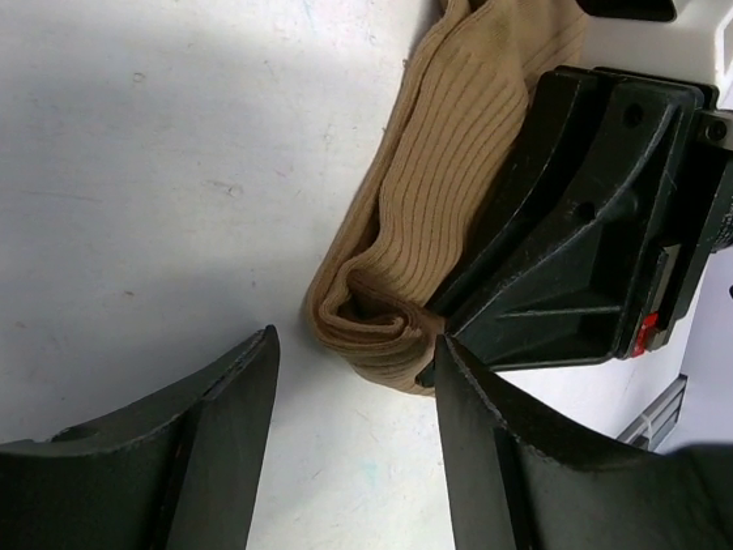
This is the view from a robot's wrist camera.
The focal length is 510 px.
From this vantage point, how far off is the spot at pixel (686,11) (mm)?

165 mm

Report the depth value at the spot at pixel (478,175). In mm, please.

190 mm

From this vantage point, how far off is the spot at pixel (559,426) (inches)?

3.2 in

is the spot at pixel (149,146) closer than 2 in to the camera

no

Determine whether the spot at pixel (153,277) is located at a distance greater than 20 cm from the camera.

no

